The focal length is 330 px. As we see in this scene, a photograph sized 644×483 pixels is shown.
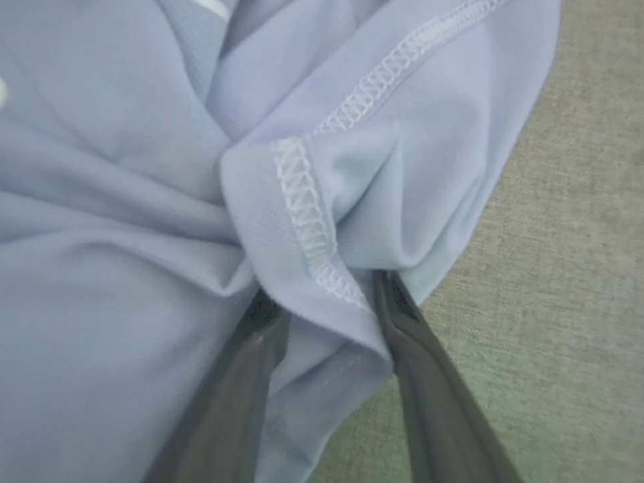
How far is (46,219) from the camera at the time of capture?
0.093 meters

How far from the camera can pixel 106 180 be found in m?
0.094

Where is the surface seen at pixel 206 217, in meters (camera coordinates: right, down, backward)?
(-0.033, -0.007, -0.094)

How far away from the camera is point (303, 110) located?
10.2cm

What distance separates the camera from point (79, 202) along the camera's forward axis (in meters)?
0.097

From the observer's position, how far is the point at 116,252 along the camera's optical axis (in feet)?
0.306

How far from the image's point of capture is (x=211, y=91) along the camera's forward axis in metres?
0.107

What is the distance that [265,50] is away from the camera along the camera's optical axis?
10.9cm

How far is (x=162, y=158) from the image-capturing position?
9.7cm

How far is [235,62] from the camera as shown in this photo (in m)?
0.108
